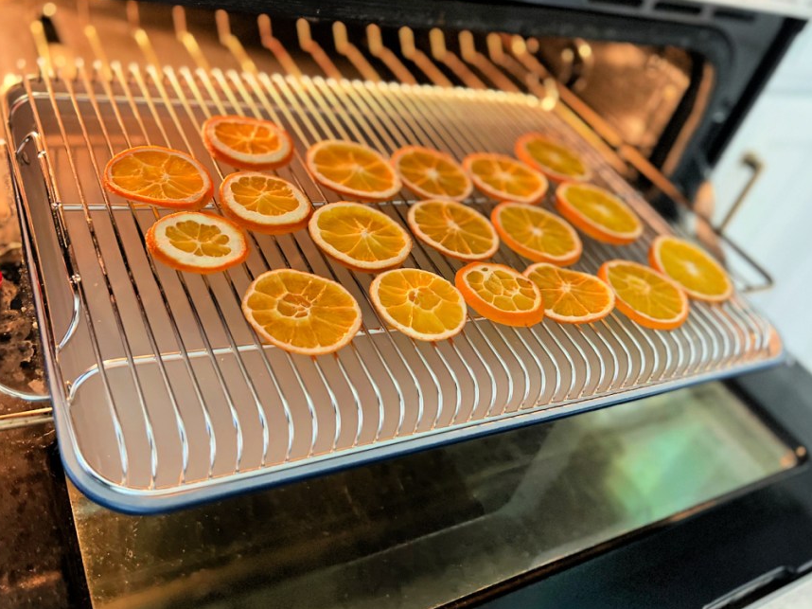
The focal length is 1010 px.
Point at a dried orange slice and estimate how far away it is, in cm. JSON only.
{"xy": [301, 312], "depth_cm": 57.5}
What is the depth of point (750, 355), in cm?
68.1
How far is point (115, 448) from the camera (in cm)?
49.3
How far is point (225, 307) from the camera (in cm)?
57.8
